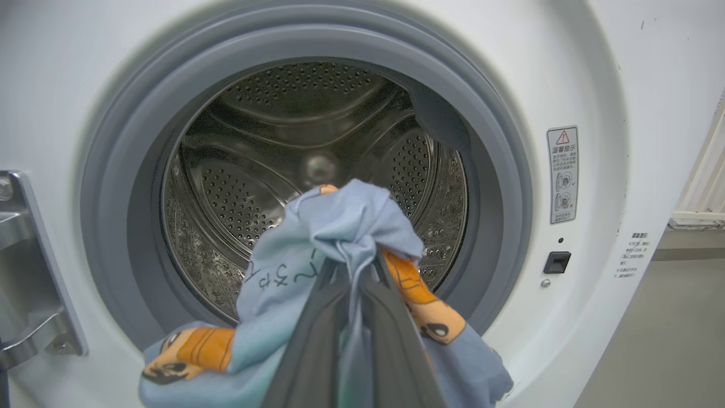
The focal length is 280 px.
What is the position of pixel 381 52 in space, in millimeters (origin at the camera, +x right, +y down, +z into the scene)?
(12, -83, 162)

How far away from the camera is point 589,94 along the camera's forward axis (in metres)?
0.193

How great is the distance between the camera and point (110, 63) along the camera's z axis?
0.474 feet

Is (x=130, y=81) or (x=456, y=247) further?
(x=456, y=247)

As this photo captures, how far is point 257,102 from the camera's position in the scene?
0.430 m

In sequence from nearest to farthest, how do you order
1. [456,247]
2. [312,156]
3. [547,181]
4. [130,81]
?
[130,81] → [547,181] → [456,247] → [312,156]

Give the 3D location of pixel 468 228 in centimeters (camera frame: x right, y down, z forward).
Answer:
(10.9, 3.2, 28.3)

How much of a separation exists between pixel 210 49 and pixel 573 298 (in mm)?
350

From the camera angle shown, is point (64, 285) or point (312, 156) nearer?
point (64, 285)

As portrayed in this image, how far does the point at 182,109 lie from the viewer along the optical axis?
6.42 inches

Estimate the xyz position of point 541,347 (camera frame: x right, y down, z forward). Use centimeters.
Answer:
(17.9, 15.0, 27.2)

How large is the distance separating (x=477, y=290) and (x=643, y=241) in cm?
14.9

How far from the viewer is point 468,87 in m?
0.180

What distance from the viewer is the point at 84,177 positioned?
0.161 metres

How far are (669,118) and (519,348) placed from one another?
0.238 m

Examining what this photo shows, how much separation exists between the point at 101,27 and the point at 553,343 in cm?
41.9

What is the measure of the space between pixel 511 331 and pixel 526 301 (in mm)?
37

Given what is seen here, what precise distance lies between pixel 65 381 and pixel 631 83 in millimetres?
469

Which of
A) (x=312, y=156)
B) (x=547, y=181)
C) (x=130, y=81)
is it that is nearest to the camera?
(x=130, y=81)

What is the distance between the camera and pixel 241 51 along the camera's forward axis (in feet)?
0.500

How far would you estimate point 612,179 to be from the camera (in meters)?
0.216

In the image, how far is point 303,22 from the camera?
15.3cm
